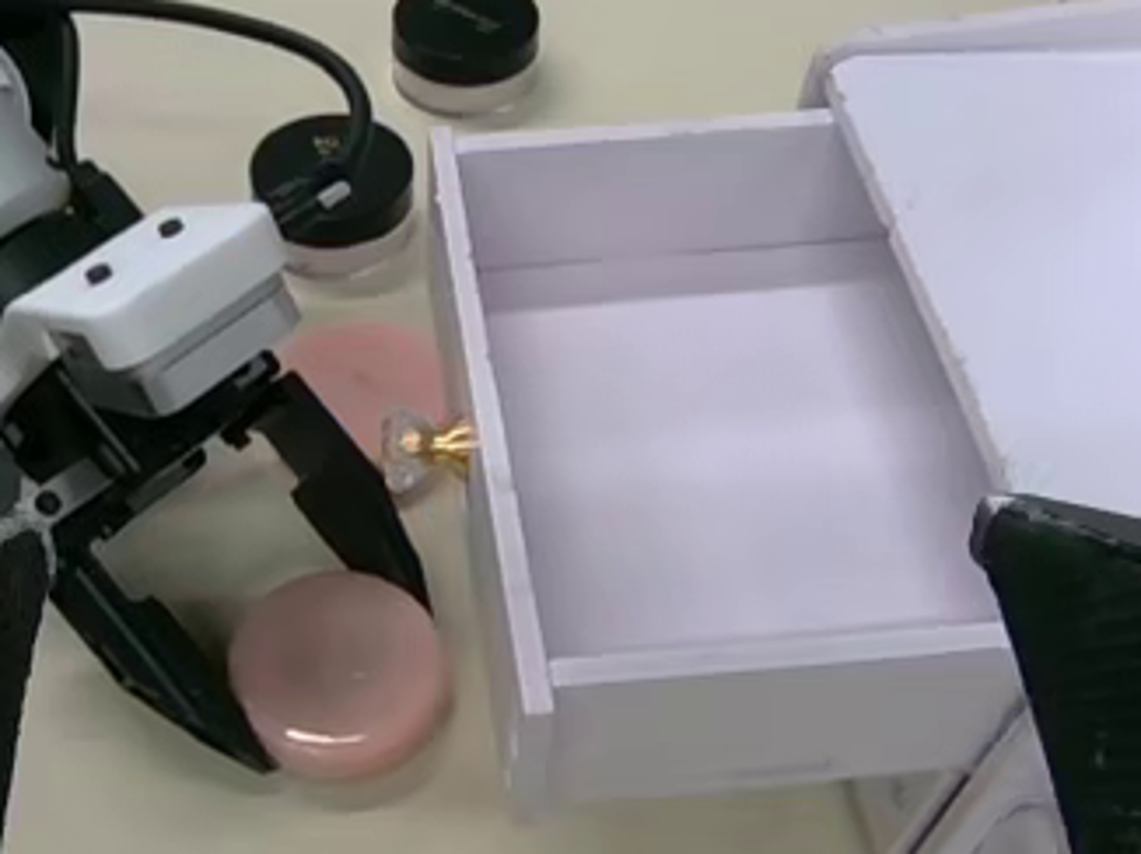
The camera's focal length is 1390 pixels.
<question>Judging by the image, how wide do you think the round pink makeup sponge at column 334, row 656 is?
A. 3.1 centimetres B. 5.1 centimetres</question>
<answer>B. 5.1 centimetres</answer>
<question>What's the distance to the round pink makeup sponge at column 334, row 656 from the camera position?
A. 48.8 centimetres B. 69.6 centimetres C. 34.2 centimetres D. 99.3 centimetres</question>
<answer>C. 34.2 centimetres</answer>
